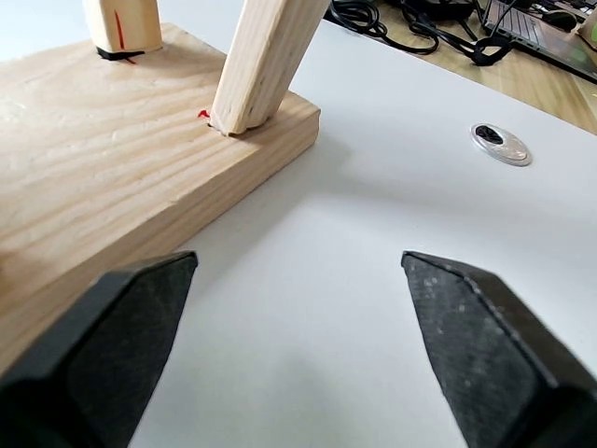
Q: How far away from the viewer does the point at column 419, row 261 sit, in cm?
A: Around 8.9 cm.
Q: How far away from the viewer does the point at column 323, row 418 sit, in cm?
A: Around 11.1 cm.
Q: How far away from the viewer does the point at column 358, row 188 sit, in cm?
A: Around 19.1 cm.
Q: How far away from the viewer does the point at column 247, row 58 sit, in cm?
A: Around 13.2 cm.
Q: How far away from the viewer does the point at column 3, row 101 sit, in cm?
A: Around 13.6 cm.
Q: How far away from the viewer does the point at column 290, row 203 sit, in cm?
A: Around 17.1 cm.
